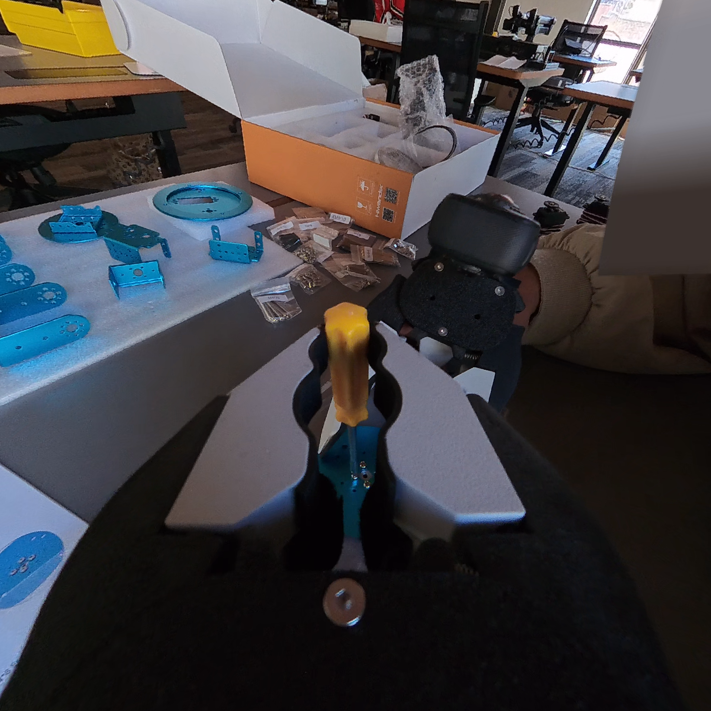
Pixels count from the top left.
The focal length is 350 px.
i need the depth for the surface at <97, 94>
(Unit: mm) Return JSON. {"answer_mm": 879}
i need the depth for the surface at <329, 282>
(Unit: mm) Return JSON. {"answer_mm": 395}
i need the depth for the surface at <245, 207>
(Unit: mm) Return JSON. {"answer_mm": 451}
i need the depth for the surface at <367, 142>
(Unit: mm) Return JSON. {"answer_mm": 559}
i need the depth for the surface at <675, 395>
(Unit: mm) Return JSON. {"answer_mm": 329}
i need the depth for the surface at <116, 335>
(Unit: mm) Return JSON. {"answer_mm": 301}
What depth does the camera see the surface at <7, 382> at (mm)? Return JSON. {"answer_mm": 257}
